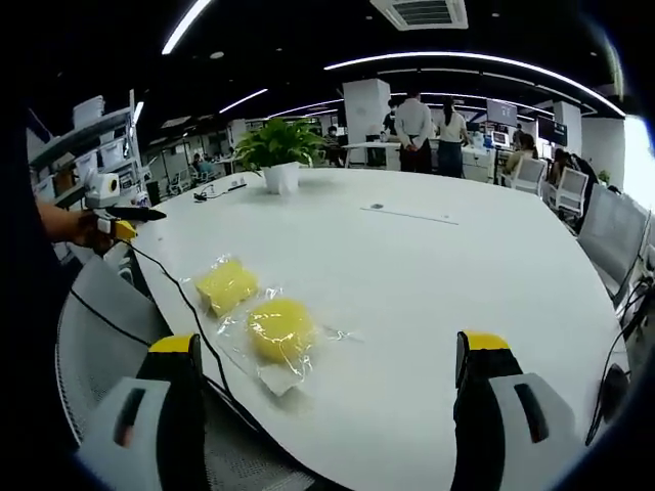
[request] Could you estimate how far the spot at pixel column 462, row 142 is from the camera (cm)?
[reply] It's 213.9 centimetres away.
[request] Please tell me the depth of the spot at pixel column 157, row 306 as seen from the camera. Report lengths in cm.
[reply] Looks like 31.7 centimetres.
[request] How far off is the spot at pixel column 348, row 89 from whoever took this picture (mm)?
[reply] It's roughly 4921 millimetres from the lens.
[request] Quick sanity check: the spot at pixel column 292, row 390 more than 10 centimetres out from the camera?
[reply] yes
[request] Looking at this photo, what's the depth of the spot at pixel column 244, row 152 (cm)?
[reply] Looks like 78.9 centimetres.
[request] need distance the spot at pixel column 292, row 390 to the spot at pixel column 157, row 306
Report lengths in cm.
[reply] They're about 33.3 centimetres apart.
